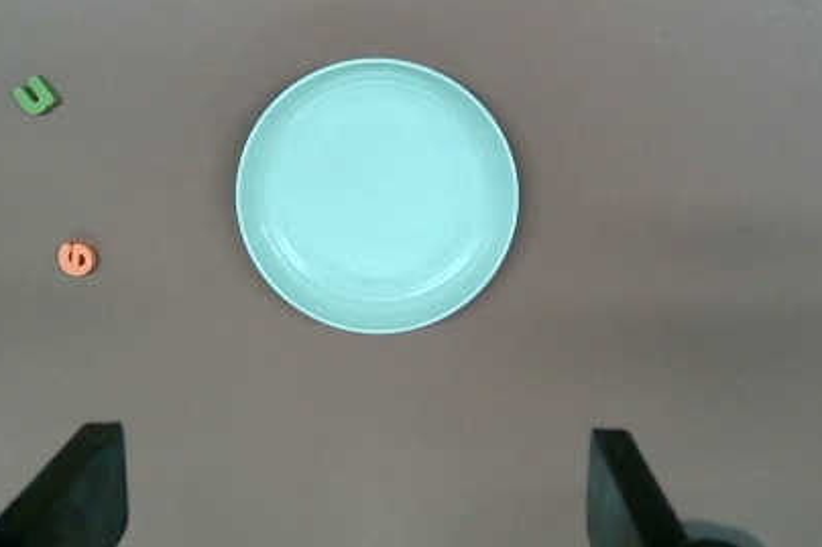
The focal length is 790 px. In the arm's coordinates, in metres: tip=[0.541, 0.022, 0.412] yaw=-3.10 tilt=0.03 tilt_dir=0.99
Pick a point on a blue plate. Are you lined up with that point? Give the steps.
Blue plate: pixel (377, 188)
Spot straight below the gripper: (407, 160)
Error right in the picture ~ -0.022 m
Error up in the picture ~ -0.019 m
Picture right, in the arm's axes = (cos(yaw), sin(yaw)) = (cos(-3.10), sin(-3.10)) = (-0.999, -0.042)
Picture up, in the arm's axes = (-sin(yaw), cos(yaw)) = (0.042, -0.999)
Move = error right * picture right + error up * picture up = -0.022 * (-0.999, -0.042) + (-0.019) * (0.042, -0.999) = (0.021, 0.020) m
New position = tip + move = (0.541, 0.022) + (0.021, 0.020) = (0.562, 0.042) m
Length of the move = sqrt(0.021**2 + 0.020**2) = 0.029 m
Lined up (within 0.02 m)? 0.029 >= 0.02, so no
